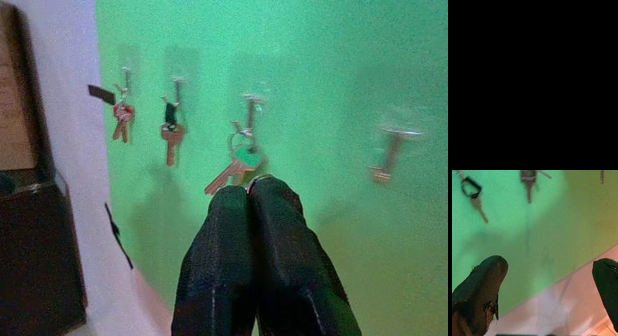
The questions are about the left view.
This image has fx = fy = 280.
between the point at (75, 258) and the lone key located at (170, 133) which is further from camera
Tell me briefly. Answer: The point at (75, 258) is further.
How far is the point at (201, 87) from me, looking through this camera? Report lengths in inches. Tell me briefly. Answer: That's 8.3 in.
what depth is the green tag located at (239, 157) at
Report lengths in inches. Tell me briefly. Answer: Roughly 7.1 in from the viewpoint.
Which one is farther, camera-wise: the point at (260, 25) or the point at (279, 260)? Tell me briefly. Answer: The point at (260, 25), I'd say.
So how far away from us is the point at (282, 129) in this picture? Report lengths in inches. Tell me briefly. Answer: Somewhere near 6.5 in.
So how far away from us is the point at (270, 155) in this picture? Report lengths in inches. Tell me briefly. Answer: 6.9 in from the camera.
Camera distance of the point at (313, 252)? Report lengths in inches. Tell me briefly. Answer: 2.5 in from the camera.
